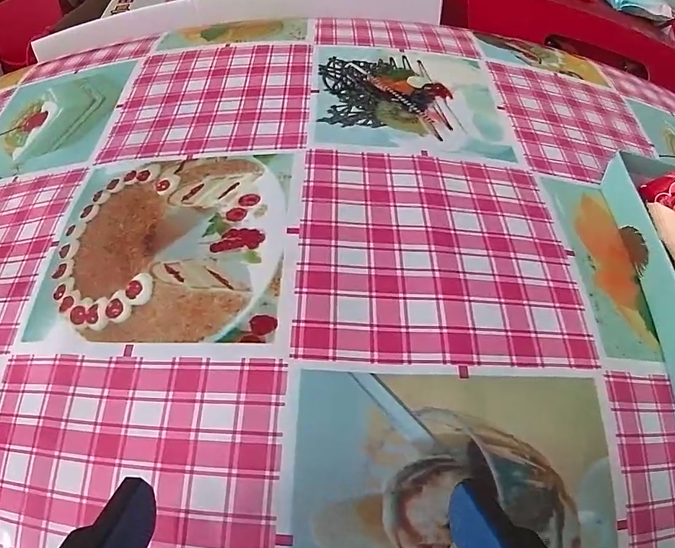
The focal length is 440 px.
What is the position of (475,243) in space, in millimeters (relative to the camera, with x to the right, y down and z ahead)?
(62, -15, 192)

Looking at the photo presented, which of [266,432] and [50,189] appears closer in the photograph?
[266,432]

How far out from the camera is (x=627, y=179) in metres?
0.19

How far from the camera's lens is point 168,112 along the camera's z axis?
0.841 ft

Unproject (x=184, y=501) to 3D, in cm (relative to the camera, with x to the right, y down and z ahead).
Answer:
(-4.8, 7.1, 12.1)

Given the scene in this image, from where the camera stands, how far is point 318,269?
7.04 inches

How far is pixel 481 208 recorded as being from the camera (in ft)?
0.68

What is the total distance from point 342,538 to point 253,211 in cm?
14.2

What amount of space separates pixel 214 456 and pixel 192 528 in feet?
0.08

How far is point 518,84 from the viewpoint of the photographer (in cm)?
28.6

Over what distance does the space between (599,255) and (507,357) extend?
0.291 feet

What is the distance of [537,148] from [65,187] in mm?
276

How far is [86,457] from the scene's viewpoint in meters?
0.13

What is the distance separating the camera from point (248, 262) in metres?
0.18

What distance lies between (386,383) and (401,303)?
3.5 cm

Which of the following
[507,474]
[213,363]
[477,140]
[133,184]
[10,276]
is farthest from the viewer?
[477,140]

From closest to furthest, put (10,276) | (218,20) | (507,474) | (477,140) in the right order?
1. (507,474)
2. (10,276)
3. (477,140)
4. (218,20)

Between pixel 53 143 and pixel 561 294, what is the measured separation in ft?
1.00

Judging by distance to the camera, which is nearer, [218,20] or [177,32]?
[177,32]

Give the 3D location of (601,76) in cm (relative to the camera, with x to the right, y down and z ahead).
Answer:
(23.0, -18.5, 31.3)

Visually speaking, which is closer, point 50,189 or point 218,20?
point 50,189

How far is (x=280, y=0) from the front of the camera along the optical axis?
0.35 metres

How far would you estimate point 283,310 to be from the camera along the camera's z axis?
166 millimetres
